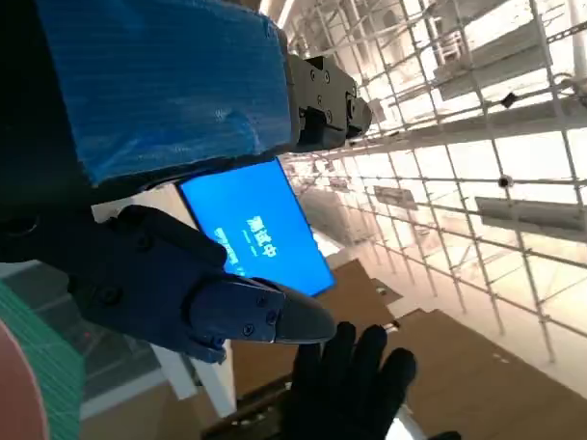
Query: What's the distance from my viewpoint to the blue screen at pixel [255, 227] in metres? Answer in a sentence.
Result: The camera sees the blue screen at pixel [255, 227] at a depth of 1.35 m.
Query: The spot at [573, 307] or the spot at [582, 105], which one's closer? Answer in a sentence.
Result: In the depth comparison of the spot at [582, 105] and the spot at [573, 307], the closer one is the spot at [582, 105].
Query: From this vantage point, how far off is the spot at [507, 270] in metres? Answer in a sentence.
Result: The distance between the camera and the spot at [507, 270] comes out to 3.49 m.
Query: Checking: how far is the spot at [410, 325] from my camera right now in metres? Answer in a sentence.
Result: The distance from the camera to the spot at [410, 325] is 3.60 m.
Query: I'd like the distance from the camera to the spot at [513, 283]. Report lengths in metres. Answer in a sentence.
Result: The distance between the camera and the spot at [513, 283] comes out to 3.44 m.
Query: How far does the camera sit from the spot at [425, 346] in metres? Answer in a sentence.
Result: The camera sees the spot at [425, 346] at a depth of 3.26 m.
